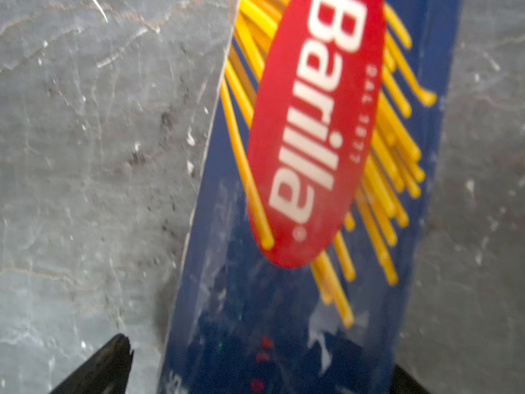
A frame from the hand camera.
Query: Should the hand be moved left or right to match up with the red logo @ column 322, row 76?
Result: right
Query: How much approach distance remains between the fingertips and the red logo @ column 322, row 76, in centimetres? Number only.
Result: 1.4
